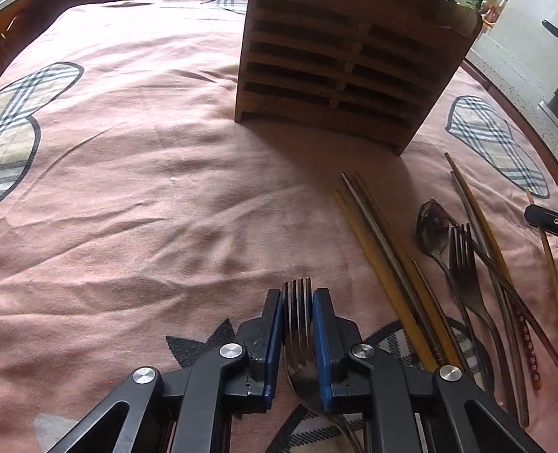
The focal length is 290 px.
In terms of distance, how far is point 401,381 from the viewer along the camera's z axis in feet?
0.204

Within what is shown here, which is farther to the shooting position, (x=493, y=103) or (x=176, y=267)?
(x=493, y=103)

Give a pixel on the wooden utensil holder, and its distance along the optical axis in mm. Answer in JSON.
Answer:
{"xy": [346, 54], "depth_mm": 155}

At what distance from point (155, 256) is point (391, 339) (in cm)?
12.6

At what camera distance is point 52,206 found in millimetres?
130

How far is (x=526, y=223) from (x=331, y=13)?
27.1cm

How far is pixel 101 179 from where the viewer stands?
0.488 ft

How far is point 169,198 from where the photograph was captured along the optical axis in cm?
15.2

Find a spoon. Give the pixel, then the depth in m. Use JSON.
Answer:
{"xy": [434, 228], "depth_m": 0.168}

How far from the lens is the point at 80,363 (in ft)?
0.310

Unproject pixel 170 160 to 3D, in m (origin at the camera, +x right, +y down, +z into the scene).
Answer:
(-0.067, -0.041, 0.167)

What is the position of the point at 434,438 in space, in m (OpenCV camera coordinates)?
(0.038, 0.055, 0.050)

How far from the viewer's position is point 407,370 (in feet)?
0.230

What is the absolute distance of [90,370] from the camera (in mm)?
94

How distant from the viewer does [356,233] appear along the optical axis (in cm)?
16.4

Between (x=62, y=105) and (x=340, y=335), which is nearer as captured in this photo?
(x=340, y=335)

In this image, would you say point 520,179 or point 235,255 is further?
point 520,179

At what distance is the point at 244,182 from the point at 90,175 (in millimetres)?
99

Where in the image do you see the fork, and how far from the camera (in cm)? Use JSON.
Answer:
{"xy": [298, 328], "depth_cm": 11.3}

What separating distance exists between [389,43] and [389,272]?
0.142 meters
